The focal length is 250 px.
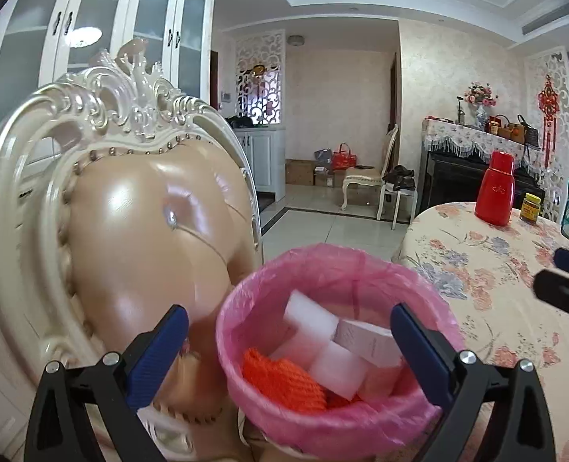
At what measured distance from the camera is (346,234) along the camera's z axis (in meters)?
2.352

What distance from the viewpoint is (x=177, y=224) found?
0.774 ft

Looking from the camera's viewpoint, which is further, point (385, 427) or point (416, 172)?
point (416, 172)

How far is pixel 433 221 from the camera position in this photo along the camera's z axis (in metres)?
0.582

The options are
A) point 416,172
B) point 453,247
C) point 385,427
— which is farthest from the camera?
point 416,172

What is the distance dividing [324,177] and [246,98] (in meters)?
1.775

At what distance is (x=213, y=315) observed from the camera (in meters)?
0.240

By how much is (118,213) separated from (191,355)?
159 mm

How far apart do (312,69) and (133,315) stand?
441.8 centimetres

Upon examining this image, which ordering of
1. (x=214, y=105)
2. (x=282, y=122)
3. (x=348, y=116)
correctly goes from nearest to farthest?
(x=214, y=105)
(x=282, y=122)
(x=348, y=116)

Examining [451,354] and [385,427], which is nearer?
[451,354]

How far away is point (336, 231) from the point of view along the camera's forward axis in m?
2.417

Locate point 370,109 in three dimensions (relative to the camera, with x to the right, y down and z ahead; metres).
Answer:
(1.369, -1.981, 3.460)

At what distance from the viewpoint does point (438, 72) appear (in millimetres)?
1936

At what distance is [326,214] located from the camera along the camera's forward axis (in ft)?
9.407

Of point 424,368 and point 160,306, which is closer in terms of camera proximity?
point 424,368

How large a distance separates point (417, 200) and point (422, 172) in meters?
0.312

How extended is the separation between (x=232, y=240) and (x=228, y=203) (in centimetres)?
7.4

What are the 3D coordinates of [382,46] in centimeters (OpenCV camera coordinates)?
(146.1, -284.0, 274.6)

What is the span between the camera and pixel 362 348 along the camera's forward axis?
0.229m

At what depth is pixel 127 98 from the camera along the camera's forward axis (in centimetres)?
21.2

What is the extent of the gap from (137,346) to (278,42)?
12.050ft

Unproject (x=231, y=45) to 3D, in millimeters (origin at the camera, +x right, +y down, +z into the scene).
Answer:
(-777, -2682, 2756)
